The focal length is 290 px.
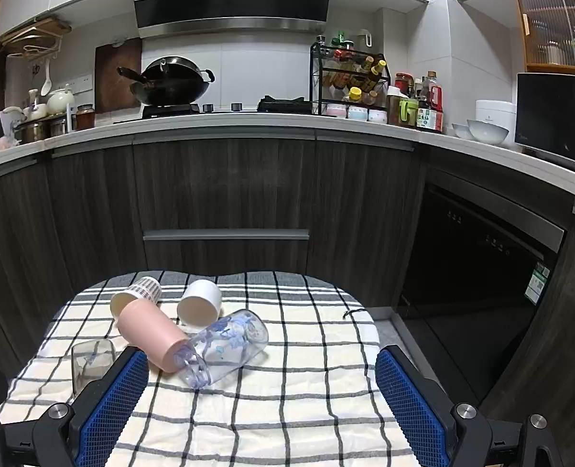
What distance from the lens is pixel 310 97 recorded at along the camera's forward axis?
54.16 inches

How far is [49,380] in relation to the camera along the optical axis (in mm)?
282

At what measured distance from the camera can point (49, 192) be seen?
0.837 metres

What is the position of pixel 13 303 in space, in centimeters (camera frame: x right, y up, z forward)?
(-86.1, -19.2, 60.2)

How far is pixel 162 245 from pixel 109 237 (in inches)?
8.58

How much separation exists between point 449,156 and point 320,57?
72.3 centimetres

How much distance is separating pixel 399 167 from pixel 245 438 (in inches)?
37.48

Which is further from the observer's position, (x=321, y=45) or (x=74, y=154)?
(x=321, y=45)

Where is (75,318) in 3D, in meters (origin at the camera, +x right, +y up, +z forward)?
(-0.393, -0.149, 0.425)

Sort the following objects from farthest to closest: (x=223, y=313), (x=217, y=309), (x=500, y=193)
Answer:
(x=500, y=193), (x=223, y=313), (x=217, y=309)

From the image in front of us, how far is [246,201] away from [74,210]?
0.655 metres

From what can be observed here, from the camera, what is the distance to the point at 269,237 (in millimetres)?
1019

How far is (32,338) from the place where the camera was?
2.223ft

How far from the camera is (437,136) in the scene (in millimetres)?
814

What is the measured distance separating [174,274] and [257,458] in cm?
44.9

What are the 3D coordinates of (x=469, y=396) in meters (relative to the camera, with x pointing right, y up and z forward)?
(0.542, -0.443, 0.634)

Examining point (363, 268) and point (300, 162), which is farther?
point (363, 268)

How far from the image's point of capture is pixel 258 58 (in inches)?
50.39

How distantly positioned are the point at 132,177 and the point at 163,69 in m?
0.393

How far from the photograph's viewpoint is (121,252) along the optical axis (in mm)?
971

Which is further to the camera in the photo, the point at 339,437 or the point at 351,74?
the point at 351,74

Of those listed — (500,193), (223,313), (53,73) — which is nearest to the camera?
(223,313)

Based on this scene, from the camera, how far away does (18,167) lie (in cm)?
64.2
